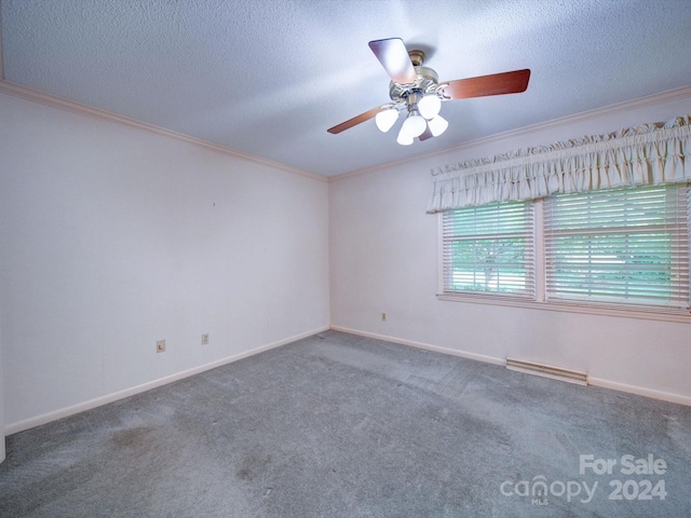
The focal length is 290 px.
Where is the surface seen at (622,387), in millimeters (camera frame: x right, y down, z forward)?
(2349, 1095, 2443)

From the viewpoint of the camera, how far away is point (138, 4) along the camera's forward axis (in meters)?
1.40

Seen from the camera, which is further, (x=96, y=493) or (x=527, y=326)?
(x=527, y=326)

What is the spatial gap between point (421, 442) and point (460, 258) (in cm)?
209

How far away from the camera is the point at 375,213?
4016 millimetres

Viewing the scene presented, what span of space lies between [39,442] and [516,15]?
3.82m

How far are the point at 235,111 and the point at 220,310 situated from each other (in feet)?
6.60

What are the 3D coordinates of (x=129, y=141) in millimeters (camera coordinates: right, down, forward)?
(-1898, -1027, 2525)

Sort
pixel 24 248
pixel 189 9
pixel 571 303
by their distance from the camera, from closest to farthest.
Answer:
pixel 189 9 → pixel 24 248 → pixel 571 303

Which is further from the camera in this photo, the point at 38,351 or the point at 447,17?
the point at 38,351

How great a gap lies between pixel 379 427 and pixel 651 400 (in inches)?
87.0

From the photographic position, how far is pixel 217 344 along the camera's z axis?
3.15m

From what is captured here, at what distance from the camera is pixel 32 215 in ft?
6.82

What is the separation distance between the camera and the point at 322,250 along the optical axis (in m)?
4.48

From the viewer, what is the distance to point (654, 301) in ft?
7.70

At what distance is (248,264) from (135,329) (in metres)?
1.28

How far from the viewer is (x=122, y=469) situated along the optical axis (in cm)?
165

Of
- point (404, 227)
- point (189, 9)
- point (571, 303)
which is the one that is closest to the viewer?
point (189, 9)

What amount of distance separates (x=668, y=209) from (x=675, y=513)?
212 centimetres

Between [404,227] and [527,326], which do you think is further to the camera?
[404,227]

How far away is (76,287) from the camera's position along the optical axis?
2250mm

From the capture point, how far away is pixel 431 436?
1907 millimetres

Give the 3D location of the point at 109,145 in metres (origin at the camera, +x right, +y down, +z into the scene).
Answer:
(-1.98, -0.96, 2.42)
